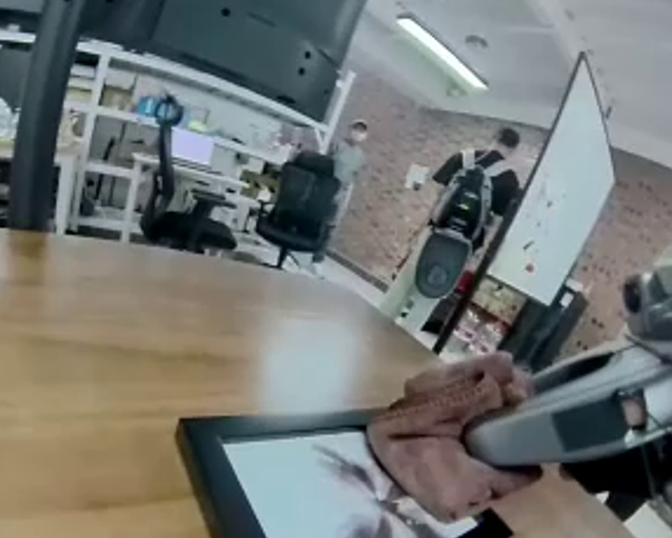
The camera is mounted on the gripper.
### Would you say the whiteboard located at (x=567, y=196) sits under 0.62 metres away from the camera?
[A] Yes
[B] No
[B] No

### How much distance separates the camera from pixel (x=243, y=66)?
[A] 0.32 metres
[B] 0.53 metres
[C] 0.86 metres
[B] 0.53 metres

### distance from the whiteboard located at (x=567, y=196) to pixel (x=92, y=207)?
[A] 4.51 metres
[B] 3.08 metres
[B] 3.08 metres

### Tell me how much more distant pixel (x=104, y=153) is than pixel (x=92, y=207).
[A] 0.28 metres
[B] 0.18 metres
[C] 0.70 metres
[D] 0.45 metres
[D] 0.45 metres

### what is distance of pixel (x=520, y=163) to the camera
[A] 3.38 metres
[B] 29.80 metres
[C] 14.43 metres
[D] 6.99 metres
[A] 3.38 metres

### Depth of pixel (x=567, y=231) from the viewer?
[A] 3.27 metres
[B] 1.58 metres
[B] 1.58 metres

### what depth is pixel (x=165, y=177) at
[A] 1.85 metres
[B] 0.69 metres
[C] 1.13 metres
[A] 1.85 metres

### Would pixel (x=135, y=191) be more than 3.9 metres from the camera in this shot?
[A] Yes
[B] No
[B] No

